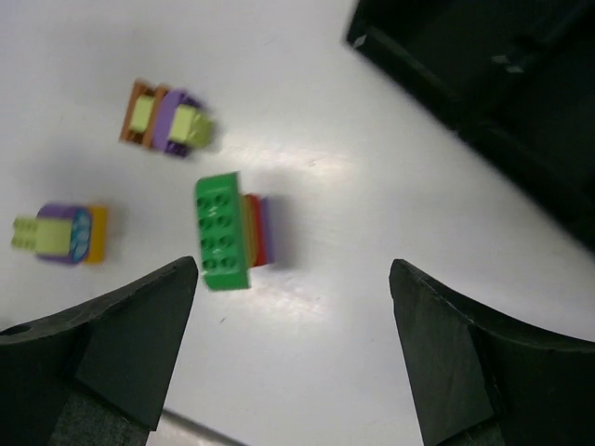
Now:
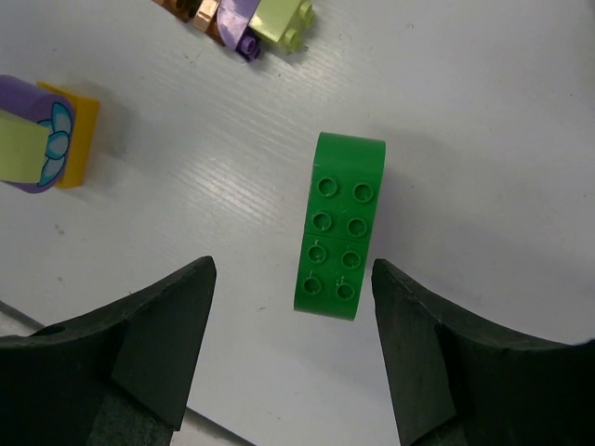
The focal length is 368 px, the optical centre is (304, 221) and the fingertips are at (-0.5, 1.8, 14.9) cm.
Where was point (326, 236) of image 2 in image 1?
[207, 232]
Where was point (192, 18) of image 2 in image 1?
[142, 142]
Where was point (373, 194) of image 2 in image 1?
[228, 199]
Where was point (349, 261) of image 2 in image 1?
[223, 242]
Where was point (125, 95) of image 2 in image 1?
[121, 200]
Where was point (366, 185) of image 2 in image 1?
[222, 194]
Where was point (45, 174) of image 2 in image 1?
[75, 254]
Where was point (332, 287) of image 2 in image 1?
[219, 262]
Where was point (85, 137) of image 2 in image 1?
[101, 231]
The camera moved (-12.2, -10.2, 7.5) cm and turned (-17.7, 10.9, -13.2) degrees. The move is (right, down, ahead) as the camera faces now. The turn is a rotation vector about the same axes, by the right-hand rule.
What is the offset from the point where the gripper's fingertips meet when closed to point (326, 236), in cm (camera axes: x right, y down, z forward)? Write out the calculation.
Same point in image 1: (207, 232)
Lens distortion: small
Corrected for the turn = (207, 232) rotated by (17.7, -10.9, 13.2) degrees = (134, 78)
Disparity in x = 134 - 326 = -192 px
Pixels from centre = 134 - 304 = -170 px
Depth = (focal length · move right - pixels from centre · move ahead) / disparity = (368 · (-12.2) - (-170) · 7.5) / (-192) = (-4489.6 - (-1275)) / (-192) = -3214.6 / (-192) = 16.7 cm
Right of the camera = (x - centre x) · depth / focal length = (326 - 304) · 16.7 / 368 = 1.0 cm
Down from the camera = (y - centre y) · depth / focal length = (236 - 221) · 16.7 / 368 = 0.7 cm
From the fingertips = (right, down, depth) - fingertips = (1.0, 0.7, 16.7) - (-0.5, 1.8, 14.9) = (1.5, -1.1, 1.8) cm
Between the fingers? no
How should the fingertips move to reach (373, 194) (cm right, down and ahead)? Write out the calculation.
Same point in image 1: (228, 199)
Lens distortion: small
Corrected for the turn = (228, 199) rotated by (17.7, -10.9, 13.2) degrees = (164, 45)
Disparity in x = 164 - 373 = -209 px
Pixels from centre = 164 - 304 = -140 px
Depth = (focal length · move right - pixels from centre · move ahead) / disparity = (368 · (-12.2) - (-140) · 7.5) / (-209) = (-4489.6 - (-1050)) / (-209) = -3439.6 / (-209) = 16.5 cm
Right of the camera = (x - centre x) · depth / focal length = (373 - 304) · 16.5 / 368 = 3.1 cm
Down from the camera = (y - centre y) · depth / focal length = (194 - 221) · 16.5 / 368 = -1.2 cm
From the fingertips = (right, down, depth) - fingertips = (3.1, -1.2, 16.5) - (-0.5, 1.8, 14.9) = (3.6, -3.0, 1.6) cm
Between the fingers? no
